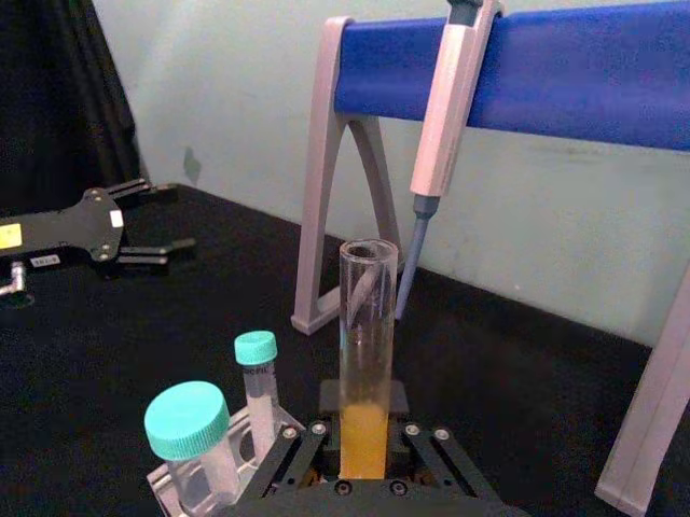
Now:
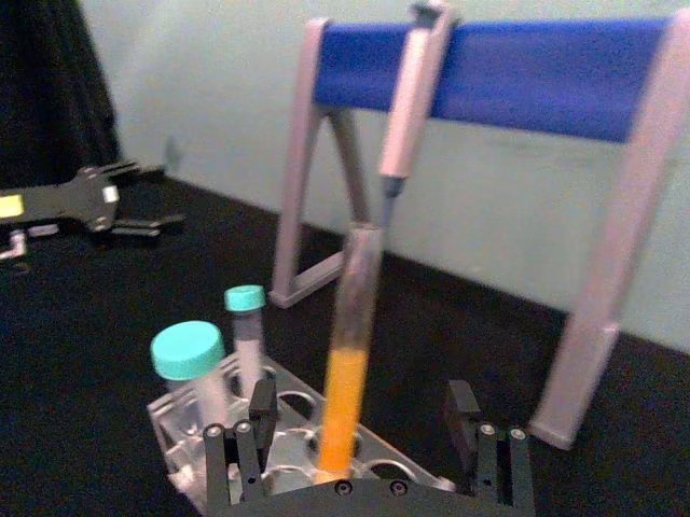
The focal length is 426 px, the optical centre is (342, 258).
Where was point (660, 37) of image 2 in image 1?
out of view
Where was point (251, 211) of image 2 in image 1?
[272, 223]
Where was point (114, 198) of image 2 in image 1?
[120, 223]
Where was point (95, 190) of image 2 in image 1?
[100, 214]
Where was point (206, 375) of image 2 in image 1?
[206, 451]
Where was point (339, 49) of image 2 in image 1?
[361, 49]
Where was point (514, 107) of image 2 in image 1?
[574, 110]
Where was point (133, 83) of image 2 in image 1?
[151, 92]
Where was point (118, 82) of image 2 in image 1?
[136, 92]
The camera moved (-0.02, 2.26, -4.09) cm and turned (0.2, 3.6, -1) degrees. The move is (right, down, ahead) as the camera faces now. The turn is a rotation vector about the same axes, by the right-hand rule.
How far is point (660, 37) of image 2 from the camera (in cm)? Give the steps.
In image 1: out of view, so can't triangulate
Estimated depth ≈ 22.8 cm
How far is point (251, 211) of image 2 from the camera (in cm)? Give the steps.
In image 1: (272, 223)
Lens distortion: small
With the camera's turn undone = (272, 223) rotated by (-0.2, -3.6, 1) degrees = (245, 223)
Parallax in y = 223 - 211 = 12 px
Pixels from centre = 223 - 258 = -35 px
Depth = (focal length * move down - pixels from centre * move ahead) / parallax = (426 * 2.26 - (-35) * (-4.09)) / 12 = (962.76 - 143.15) / 12 = 819.61 / 12 = 68.3 cm
